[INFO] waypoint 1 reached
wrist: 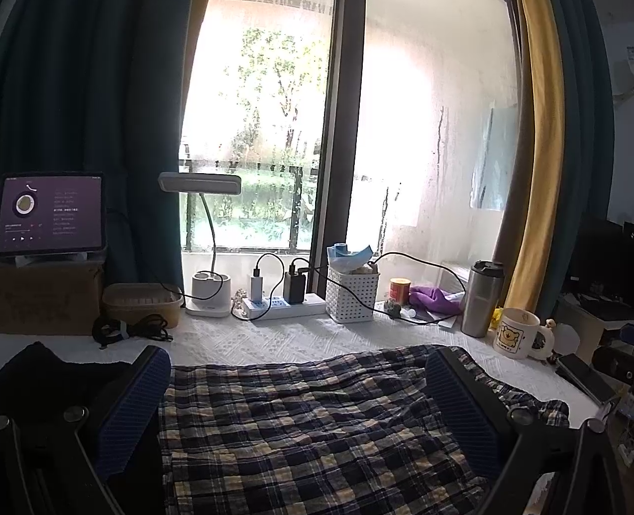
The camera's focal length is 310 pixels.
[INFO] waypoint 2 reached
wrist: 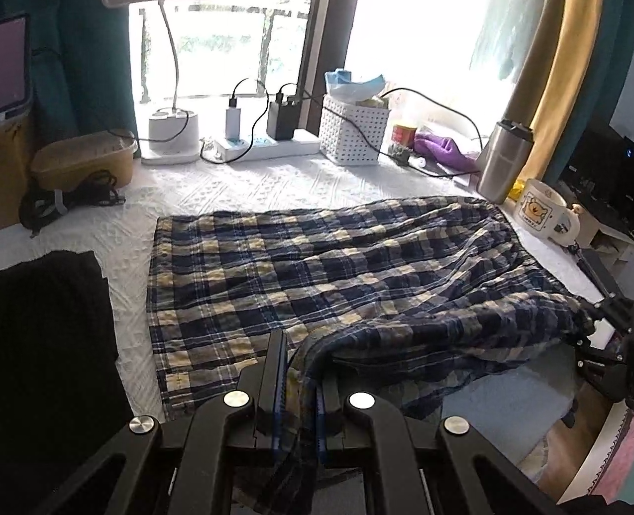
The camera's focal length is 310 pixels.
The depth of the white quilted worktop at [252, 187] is 424 mm.
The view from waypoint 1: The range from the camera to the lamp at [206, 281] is 658 mm.
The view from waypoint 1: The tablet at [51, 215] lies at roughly 411 mm from the camera.
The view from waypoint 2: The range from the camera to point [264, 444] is 63 mm.
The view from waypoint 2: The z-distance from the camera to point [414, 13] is 1624 mm.
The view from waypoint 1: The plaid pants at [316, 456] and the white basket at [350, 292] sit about 427 mm from each other.
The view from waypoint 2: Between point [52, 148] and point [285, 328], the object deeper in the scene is point [52, 148].
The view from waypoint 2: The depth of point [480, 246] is 358 mm.
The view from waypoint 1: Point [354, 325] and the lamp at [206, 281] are 347 mm apart.
